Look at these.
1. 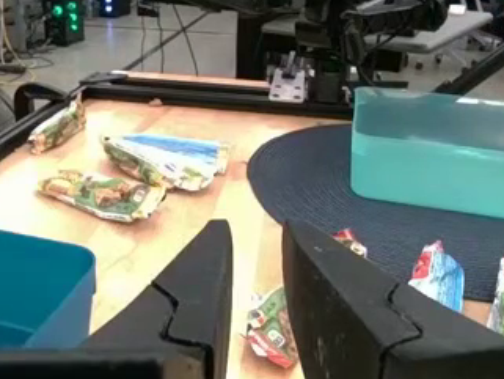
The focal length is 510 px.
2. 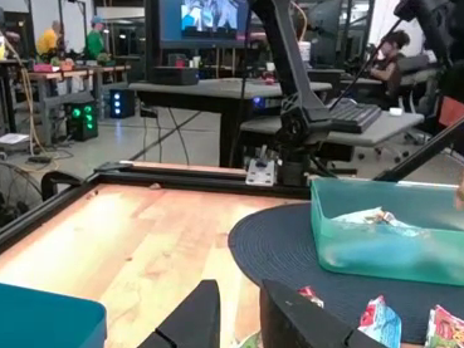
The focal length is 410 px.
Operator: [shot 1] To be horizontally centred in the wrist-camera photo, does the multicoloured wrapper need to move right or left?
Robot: right
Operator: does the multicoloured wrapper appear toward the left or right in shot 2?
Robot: right
